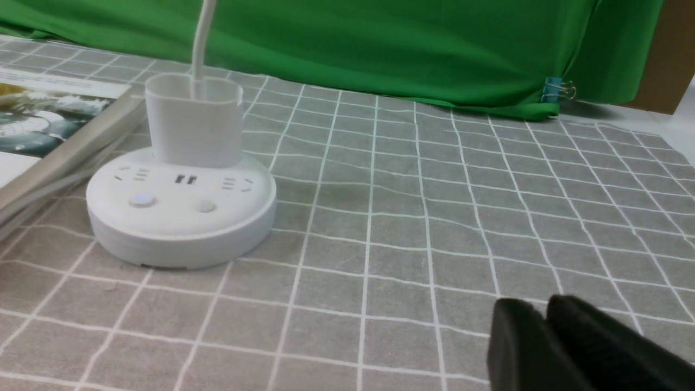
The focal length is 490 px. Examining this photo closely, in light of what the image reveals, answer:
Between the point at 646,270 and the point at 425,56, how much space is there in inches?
14.29

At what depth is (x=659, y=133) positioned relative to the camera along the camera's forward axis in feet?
2.236

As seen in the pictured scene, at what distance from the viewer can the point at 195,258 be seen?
335 mm

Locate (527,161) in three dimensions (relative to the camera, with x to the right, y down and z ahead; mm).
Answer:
(190, -48, 552)

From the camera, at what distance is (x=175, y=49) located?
651 millimetres

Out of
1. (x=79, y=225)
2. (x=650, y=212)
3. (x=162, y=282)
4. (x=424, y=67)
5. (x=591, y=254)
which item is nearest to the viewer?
(x=162, y=282)

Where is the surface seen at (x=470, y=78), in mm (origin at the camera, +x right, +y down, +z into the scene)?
(146, -164, 641)

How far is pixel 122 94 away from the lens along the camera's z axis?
0.453m

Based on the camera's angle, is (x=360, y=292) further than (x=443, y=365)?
Yes

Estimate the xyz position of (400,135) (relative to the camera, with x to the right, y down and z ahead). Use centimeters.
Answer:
(4.9, -7.9, 56.3)

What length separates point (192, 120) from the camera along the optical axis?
14.41 inches

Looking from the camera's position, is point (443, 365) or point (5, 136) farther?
point (5, 136)

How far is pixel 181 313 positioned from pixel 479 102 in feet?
1.563

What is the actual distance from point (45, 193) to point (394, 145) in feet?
1.073

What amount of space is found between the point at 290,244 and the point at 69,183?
0.178 meters

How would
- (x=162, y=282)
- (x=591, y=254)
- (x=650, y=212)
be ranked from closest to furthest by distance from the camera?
1. (x=162, y=282)
2. (x=591, y=254)
3. (x=650, y=212)

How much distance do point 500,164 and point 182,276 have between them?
13.97 inches

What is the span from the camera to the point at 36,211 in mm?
362

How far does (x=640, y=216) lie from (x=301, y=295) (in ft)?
1.165

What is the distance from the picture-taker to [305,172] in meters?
0.467

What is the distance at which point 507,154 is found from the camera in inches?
22.10

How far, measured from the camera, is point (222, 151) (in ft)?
1.269
